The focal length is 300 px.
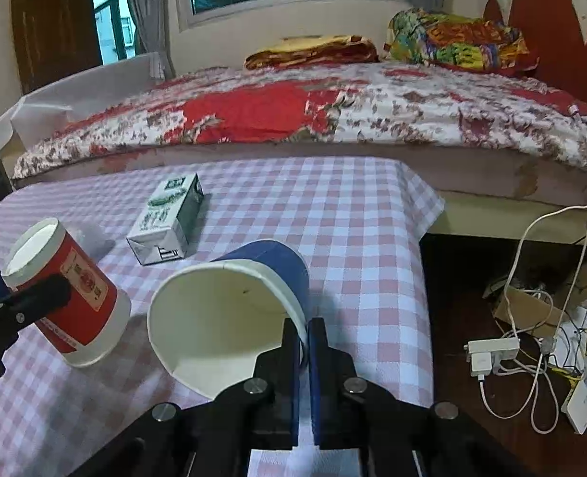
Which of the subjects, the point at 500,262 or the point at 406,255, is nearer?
the point at 406,255

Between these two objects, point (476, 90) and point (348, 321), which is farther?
point (476, 90)

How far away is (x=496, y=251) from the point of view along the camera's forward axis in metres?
0.737

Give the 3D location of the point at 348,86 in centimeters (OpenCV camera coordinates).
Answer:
(9.7, -27.3, 46.9)

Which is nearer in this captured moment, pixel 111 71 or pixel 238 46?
pixel 111 71

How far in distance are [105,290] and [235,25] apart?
215.5 centimetres

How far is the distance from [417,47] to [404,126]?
920mm

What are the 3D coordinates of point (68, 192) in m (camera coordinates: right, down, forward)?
(-0.509, -0.109, 0.518)

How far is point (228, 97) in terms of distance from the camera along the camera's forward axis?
20.63 inches

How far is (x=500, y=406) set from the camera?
1.467 ft

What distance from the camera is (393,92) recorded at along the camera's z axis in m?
0.436

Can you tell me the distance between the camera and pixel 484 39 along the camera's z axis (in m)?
0.794

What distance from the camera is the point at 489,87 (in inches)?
22.75

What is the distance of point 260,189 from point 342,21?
5.975 ft

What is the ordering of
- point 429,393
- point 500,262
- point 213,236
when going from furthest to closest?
1. point 500,262
2. point 213,236
3. point 429,393

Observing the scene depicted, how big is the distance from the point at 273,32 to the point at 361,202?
1.913 m

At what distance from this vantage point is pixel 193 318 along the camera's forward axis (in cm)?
13.0

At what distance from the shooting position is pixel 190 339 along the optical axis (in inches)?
5.19

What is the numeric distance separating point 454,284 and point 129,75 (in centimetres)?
186.9

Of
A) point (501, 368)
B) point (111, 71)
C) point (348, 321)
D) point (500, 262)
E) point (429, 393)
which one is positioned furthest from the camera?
point (111, 71)

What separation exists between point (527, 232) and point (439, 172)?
25.5cm

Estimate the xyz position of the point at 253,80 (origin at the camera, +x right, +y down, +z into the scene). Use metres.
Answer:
(-0.112, -0.437, 0.724)

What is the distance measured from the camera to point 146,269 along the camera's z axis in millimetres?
279
